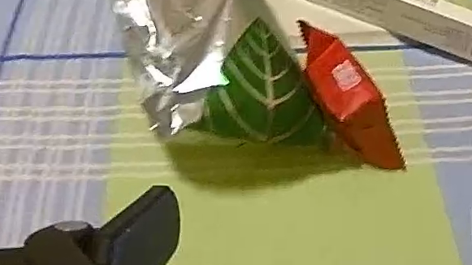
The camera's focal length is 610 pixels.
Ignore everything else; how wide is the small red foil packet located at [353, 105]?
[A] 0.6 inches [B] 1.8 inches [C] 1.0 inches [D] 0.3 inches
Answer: [C] 1.0 inches
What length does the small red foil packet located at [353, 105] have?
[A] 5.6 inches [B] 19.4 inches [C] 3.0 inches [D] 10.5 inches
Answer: [C] 3.0 inches
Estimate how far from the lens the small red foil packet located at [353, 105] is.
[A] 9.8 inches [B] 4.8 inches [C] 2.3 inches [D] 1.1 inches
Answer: [A] 9.8 inches
